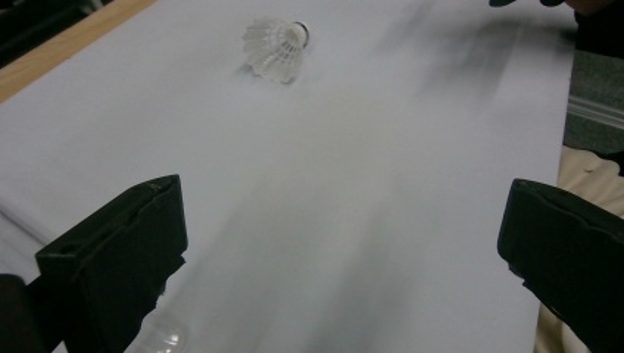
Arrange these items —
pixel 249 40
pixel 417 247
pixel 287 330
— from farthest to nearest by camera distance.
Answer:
pixel 249 40
pixel 417 247
pixel 287 330

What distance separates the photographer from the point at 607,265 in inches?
2.39

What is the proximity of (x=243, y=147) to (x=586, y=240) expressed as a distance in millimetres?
247

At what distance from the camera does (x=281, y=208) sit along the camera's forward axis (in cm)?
24.5

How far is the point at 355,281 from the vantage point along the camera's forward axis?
213 mm

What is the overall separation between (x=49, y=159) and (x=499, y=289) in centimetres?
36.8

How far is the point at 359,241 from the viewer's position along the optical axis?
22.8 cm

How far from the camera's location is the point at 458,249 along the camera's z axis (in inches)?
8.81

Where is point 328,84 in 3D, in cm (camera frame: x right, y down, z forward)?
(1.7, -9.3, 32.3)

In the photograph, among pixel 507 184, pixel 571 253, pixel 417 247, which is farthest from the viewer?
pixel 507 184

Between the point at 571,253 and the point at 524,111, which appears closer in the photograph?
the point at 571,253

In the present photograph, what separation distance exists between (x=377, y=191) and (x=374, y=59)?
0.17m

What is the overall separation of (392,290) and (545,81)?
26.9 centimetres

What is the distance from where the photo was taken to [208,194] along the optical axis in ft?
0.83

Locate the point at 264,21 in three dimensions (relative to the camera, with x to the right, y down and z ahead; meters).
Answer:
(-0.046, -0.150, 0.306)

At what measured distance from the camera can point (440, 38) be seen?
360mm

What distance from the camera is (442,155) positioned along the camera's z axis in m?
0.27

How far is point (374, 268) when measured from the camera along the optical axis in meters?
0.22

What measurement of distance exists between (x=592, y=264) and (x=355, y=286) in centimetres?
16.1

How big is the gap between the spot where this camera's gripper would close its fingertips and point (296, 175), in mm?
150

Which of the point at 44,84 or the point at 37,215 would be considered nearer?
the point at 37,215

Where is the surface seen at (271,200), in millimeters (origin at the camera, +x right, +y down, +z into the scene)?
(-32, 19, 249)

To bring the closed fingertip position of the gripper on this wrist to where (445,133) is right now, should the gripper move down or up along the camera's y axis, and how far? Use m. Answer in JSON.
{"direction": "up", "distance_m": 0.046}

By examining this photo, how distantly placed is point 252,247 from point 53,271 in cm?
17.7

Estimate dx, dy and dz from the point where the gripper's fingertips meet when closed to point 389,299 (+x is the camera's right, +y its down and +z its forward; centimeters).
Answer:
(4.0, 7.2, 9.3)

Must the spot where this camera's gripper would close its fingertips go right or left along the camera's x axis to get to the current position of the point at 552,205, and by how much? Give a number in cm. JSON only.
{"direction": "right", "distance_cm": 4.5}

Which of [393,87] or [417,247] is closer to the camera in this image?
[417,247]
